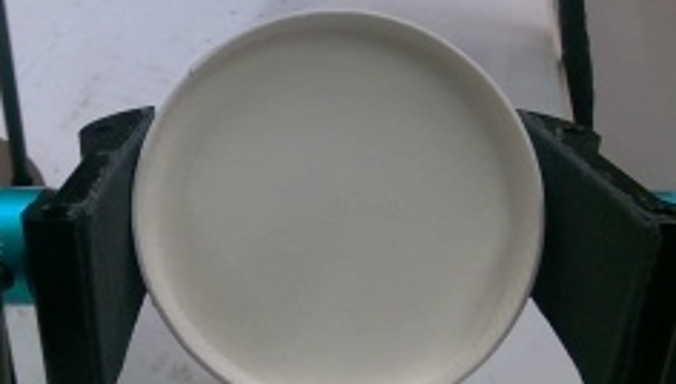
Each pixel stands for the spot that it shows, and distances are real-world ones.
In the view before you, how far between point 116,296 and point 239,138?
0.093 feet

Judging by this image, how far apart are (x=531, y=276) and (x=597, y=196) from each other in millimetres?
14

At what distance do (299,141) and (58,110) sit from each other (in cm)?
24.8

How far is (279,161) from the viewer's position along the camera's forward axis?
0.301 ft

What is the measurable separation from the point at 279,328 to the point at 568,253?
1.64 inches

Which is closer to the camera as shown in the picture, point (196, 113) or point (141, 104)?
point (196, 113)

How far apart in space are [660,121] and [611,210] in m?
1.59

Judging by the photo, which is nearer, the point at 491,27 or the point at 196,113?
the point at 196,113

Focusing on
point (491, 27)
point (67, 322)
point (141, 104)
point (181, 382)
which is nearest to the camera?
point (67, 322)

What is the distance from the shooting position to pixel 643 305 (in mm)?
79

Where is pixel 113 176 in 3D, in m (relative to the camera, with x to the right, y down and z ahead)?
(-0.030, -0.002, 0.081)

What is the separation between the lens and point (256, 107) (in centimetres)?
9.2

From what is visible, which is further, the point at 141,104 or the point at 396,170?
the point at 141,104

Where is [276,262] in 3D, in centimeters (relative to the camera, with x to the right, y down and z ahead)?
(-0.9, 1.0, 9.0)

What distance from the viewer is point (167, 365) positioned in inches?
8.74

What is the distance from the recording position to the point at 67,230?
0.07 meters

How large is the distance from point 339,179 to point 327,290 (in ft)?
0.05

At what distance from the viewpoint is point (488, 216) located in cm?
9.4

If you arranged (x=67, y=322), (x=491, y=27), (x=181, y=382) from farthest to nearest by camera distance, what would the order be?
1. (x=491, y=27)
2. (x=181, y=382)
3. (x=67, y=322)

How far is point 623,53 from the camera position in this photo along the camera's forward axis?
1723 millimetres

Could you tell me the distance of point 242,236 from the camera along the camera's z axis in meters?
0.09

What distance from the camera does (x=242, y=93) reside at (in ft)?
0.30

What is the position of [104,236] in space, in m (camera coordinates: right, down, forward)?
(-0.030, 0.006, 0.077)
